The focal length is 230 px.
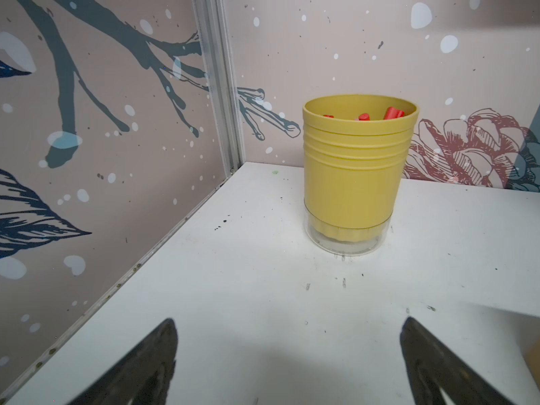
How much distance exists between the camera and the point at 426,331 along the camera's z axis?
3.14 inches

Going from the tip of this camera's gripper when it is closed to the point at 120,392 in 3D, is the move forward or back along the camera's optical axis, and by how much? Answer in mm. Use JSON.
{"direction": "back", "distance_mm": 26}

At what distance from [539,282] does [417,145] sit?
267 mm

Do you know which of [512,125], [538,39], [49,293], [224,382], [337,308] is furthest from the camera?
[512,125]

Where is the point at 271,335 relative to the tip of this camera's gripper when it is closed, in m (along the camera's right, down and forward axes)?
(-0.004, 0.064, 0.115)

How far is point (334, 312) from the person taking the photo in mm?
221

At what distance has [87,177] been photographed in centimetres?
28.8

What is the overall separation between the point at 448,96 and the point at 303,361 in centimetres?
44.2

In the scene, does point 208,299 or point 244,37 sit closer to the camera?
point 208,299

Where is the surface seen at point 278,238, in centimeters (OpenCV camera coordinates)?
(1.4, 4.5, 31.2)

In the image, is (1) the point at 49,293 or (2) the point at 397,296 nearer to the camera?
(2) the point at 397,296

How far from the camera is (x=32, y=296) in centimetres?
25.6

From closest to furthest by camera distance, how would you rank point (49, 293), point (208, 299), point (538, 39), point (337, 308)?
point (337, 308)
point (208, 299)
point (49, 293)
point (538, 39)

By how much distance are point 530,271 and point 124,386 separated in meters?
0.369

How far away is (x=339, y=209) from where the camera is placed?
23.7 centimetres

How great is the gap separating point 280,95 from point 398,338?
424 mm

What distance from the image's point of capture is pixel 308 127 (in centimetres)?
22.1

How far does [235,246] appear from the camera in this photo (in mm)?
307

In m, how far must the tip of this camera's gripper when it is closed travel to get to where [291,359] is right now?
0.124

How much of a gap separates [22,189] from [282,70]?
0.401 metres

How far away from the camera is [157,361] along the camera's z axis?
0.086 metres

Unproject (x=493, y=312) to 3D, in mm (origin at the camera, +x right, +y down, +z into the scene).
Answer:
(215, 98, 204)

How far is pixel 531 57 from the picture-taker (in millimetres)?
307

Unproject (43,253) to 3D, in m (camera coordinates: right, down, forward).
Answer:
(-0.237, 0.050, 0.260)

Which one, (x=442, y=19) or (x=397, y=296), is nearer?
(x=397, y=296)

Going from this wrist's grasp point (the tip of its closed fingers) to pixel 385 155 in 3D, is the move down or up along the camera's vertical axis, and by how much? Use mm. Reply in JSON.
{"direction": "up", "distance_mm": 89}

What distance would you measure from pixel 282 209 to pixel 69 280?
0.904 ft
